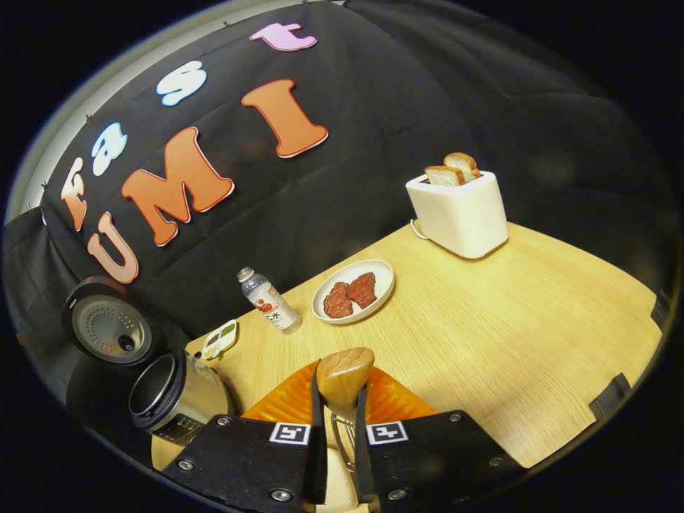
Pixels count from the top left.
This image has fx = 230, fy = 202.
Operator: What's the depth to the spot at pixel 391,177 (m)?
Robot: 0.649
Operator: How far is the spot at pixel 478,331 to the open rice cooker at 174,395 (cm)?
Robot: 45.7
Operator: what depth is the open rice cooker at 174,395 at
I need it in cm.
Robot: 20.4
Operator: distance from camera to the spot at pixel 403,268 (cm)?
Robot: 50.0
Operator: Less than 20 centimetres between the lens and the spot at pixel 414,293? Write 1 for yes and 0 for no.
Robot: 0
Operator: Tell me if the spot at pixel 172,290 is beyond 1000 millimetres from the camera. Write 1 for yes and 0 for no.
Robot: 0
